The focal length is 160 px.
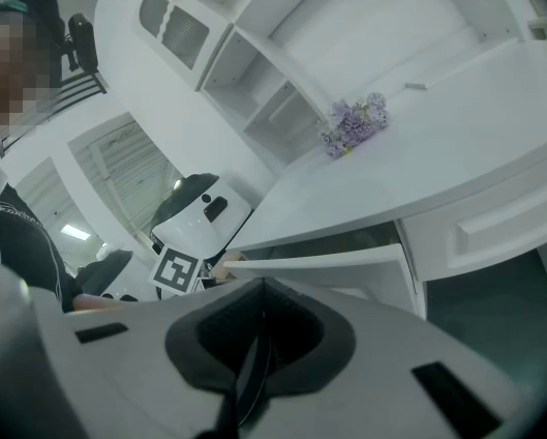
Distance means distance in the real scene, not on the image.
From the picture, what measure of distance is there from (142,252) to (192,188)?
0.86m

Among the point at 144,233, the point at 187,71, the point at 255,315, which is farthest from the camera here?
the point at 144,233

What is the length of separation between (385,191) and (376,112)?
0.749 feet

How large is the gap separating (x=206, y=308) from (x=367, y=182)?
22.7 centimetres

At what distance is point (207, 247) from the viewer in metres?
0.76

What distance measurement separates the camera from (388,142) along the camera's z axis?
223mm

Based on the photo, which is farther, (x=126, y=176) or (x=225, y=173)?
(x=126, y=176)

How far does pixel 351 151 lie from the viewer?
0.31 m

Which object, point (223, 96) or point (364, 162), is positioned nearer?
point (364, 162)

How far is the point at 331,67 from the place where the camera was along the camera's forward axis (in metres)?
0.42

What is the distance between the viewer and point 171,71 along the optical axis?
0.67m

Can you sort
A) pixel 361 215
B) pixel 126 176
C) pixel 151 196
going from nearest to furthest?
pixel 361 215
pixel 126 176
pixel 151 196

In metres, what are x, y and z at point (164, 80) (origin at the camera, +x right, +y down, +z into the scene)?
(-0.801, -1.014, 0.732)

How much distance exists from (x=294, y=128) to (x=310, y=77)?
24.6 centimetres

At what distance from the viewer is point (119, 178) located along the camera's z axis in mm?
2189

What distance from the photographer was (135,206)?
3.54 m

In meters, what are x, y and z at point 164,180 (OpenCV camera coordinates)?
(-3.284, -1.119, 4.009)

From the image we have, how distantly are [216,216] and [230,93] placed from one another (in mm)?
614

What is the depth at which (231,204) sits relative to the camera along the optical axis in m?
0.90

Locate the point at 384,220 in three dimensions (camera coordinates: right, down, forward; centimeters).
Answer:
(11.7, 0.3, 14.8)

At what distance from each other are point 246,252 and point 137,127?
8.927 ft

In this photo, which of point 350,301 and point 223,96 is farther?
point 223,96

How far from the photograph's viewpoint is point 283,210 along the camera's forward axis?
342 mm
